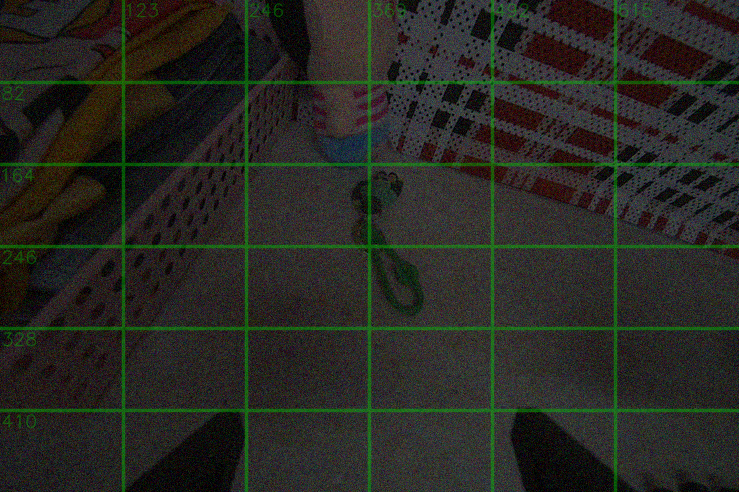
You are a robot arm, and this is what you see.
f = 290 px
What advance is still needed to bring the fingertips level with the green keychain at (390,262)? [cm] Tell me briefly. Roughly 18.2 centimeters.
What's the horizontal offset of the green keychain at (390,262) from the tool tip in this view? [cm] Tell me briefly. Probably 1.3 centimeters right.
